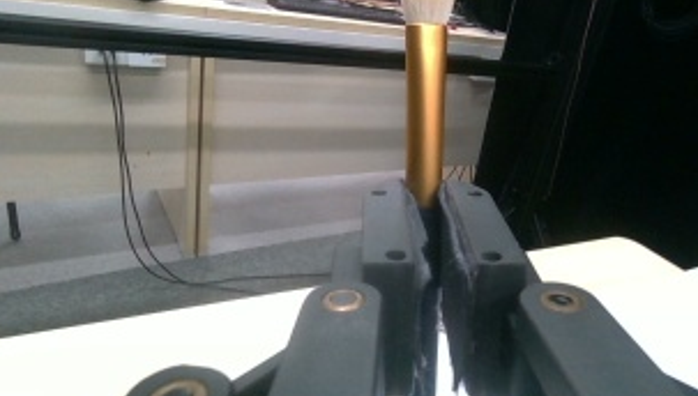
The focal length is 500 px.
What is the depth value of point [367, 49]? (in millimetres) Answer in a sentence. The distance between the lens and point [367, 49] is 1074 millimetres.
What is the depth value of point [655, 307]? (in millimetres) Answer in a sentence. The distance between the lens and point [655, 307] is 460 millimetres.
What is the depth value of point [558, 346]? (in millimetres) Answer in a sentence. The distance between the lens and point [558, 346] is 60 millimetres.
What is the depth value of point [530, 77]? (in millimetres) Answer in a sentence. The distance between the lens and point [530, 77] is 1310 millimetres.
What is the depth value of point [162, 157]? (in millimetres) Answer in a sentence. The distance between the lens and point [162, 157] is 1377 millimetres.
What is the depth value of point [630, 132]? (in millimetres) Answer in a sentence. The distance between the lens and point [630, 132] is 1308 millimetres.
